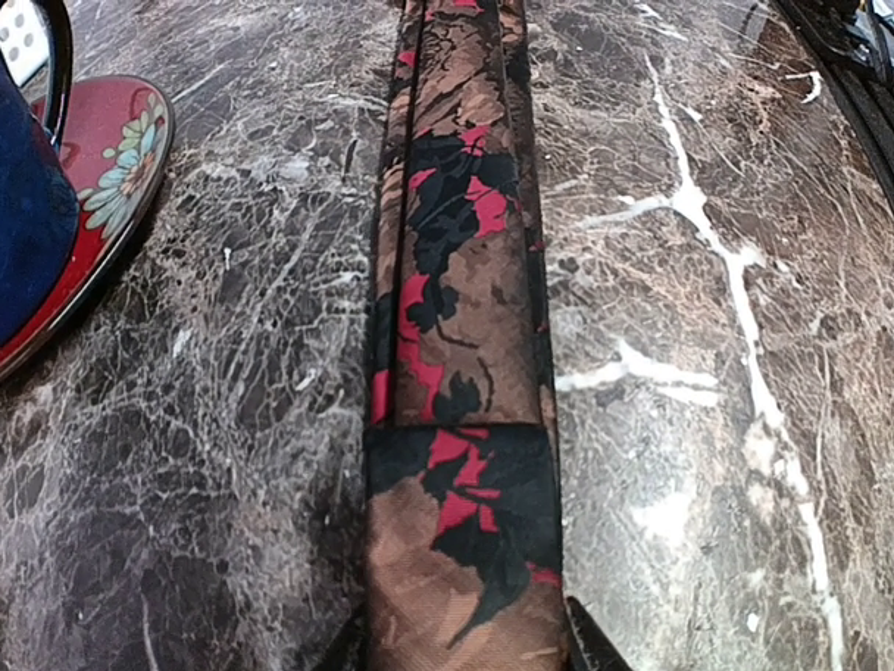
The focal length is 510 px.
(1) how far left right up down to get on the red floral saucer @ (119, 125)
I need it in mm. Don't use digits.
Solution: one hundred thirty-eight millimetres left, one hundred seven millimetres up
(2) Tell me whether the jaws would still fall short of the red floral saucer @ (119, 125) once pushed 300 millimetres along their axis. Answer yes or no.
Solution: no
